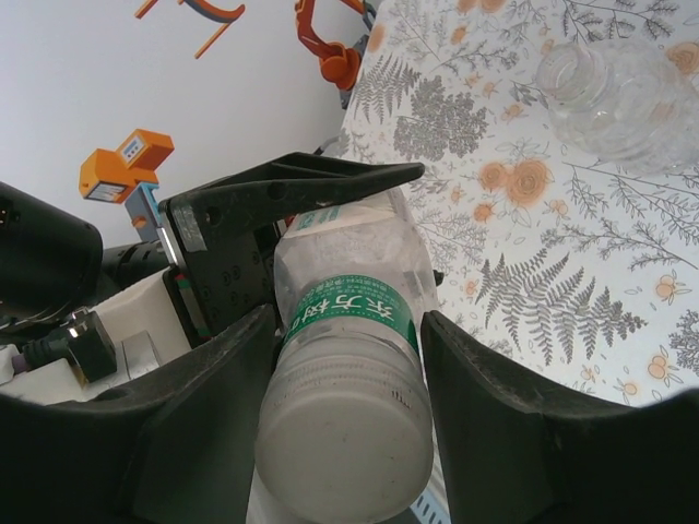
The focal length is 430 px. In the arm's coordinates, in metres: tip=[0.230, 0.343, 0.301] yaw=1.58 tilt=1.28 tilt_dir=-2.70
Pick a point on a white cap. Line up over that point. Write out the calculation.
White cap: at (343, 450)
Spot straight below the gripper: (670, 329)
Error right in the picture ≈ 0.046 m, ignoring height (the point only appears left of the landing spot because of the viewpoint)
Error up in the picture ≈ -0.030 m
Picture right, in the arm's axes = (cos(yaw), sin(yaw)) = (cos(1.58), sin(1.58)) = (-0.009, 1.000)
Picture up, in the arm's axes = (-sin(yaw), cos(yaw)) = (-1.000, -0.009)
Move = error right · picture right + error up · picture up = 0.046 · (-0.009, 1.000) + (-0.030) · (-1.000, -0.009) = (0.030, 0.046) m
Target = tip + move = (0.230, 0.343) + (0.030, 0.046) = (0.260, 0.389) m
Distance to move = √(0.030² + 0.046²) = 0.055 m
Lined up before moving (within 0.02 m)? 0.055 ≥ 0.02, so no
